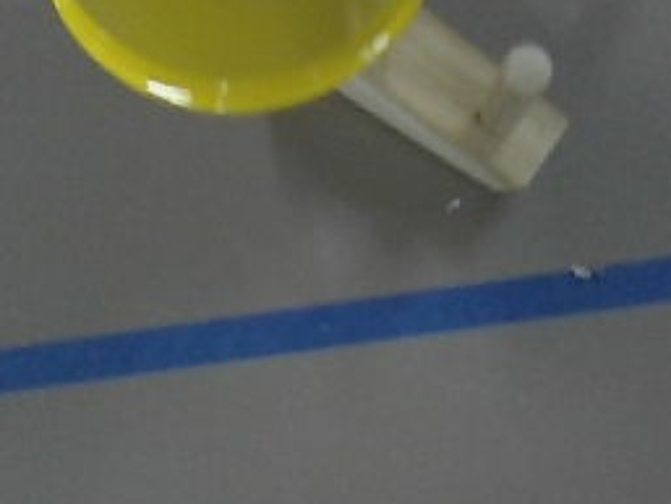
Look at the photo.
Input: depth from camera for the spot at pixel <126, 338>
Output: Approximately 26 cm.
Input: If I'm looking through this camera, how far away is the spot at pixel <635, 189>?
Output: Approximately 27 cm.
Input: If you stretched a string from the spot at pixel <100, 453> straight to the spot at pixel <131, 45>, how long would it be?
Output: Approximately 10 cm.
Input: What depth would a depth sensor at the camera report for the spot at pixel <411, 306>?
Output: Approximately 27 cm.
Input: The spot at pixel <131, 45> is how far from the camera?
Output: Approximately 21 cm.
